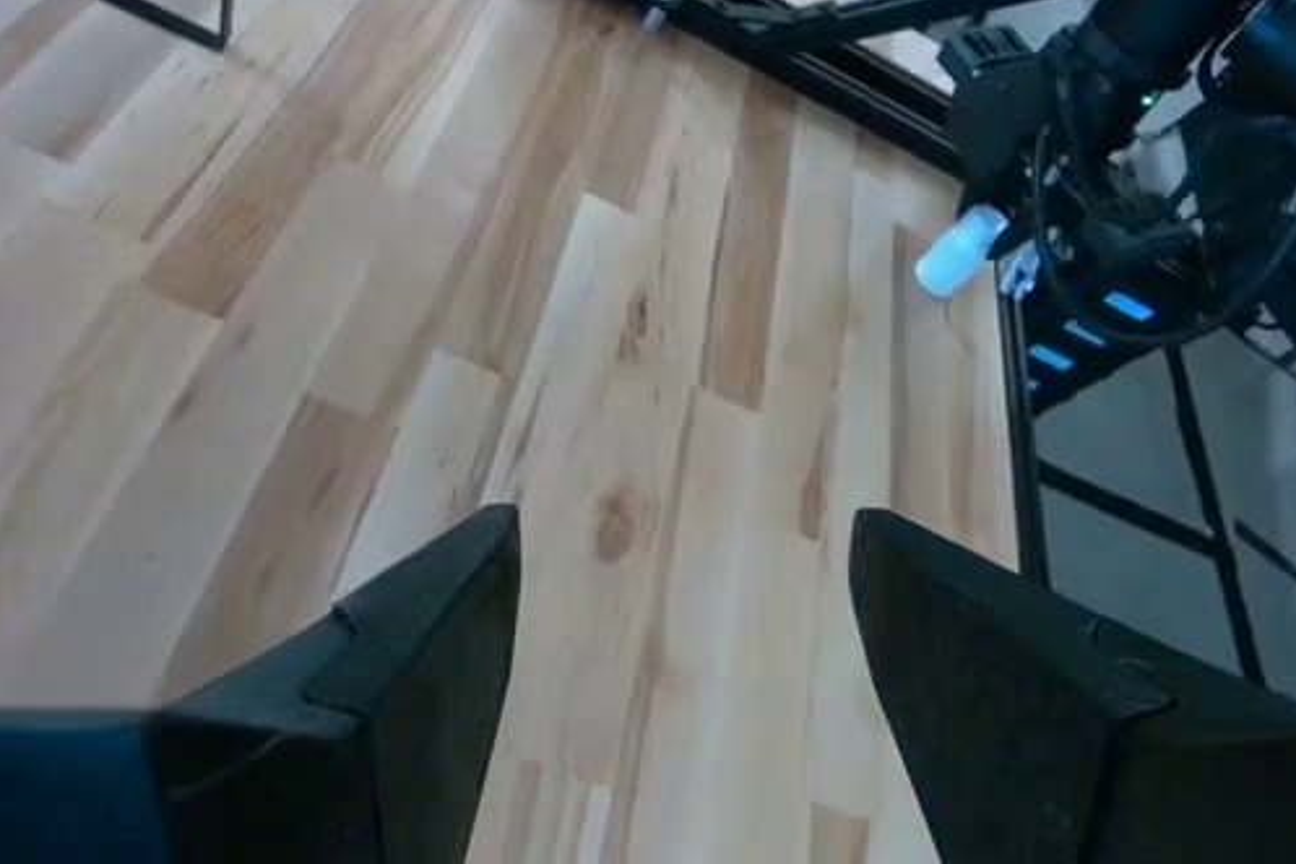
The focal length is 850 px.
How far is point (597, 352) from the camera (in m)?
0.45
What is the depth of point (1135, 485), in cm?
199.6
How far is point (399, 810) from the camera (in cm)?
6.3
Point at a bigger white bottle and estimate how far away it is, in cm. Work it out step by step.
Location: (951, 261)
Edges: (923, 288), (1001, 211)
Span in the image = √((1001 - 923)² + (288 - 211)²) = 110 px
Physical span ≈ 6.9 cm
Distance from the camera = focal length · physical span / span in the image = 850 · 6.9 / 110 = 53.3 cm
